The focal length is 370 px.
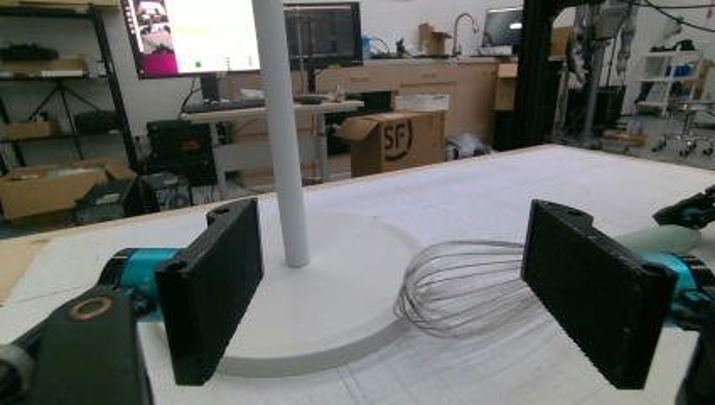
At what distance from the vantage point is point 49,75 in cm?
230.5

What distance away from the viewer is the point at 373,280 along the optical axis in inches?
10.41

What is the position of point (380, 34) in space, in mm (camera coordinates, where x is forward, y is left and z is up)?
(3197, -196, 1469)

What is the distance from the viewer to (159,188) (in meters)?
1.615

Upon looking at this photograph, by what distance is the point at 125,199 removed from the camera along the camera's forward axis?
1420 mm

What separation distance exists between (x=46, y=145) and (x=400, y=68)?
2659mm

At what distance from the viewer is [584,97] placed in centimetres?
344.2

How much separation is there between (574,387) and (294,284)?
0.586ft

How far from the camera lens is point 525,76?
1391mm

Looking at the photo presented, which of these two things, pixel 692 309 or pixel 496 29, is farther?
pixel 496 29

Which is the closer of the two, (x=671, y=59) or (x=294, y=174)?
(x=294, y=174)

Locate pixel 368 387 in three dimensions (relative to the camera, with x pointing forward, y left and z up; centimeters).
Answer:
(19.0, -0.6, -9.6)

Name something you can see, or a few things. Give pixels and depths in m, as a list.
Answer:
- white stand [282,134]: 0.252 m
- whisk [459,286]: 0.272 m

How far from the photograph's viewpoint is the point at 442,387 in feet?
0.617

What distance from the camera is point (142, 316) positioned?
0.238 feet

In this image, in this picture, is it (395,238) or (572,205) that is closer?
(395,238)

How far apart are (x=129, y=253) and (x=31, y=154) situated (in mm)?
3385

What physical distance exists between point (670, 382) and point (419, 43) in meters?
3.582
